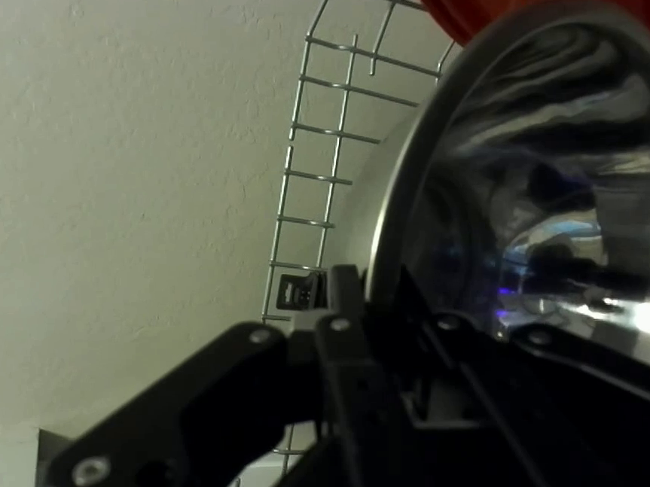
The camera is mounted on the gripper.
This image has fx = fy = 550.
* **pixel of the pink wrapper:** not in view
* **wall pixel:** (50,208)
